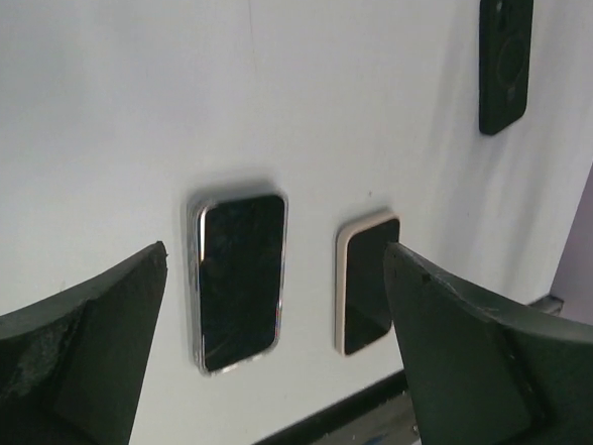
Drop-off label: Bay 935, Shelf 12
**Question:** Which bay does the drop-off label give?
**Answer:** Bay 935

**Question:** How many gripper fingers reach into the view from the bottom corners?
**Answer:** Two gripper fingers

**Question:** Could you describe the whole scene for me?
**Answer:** A pale tabletop is seen from above, with two rounded rectangular objects with dark faces and lighter edges lying near the middle. A dark, slim object lies near the top right, and dark gripper fingers come in from both lower corners. Beyond the table's edge at the lower right, the background is dim.

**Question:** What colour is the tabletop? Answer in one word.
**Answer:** White

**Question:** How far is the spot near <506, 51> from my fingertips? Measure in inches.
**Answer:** Measured from the fingertips, the spot near <506, 51> is 15.3 inches away.

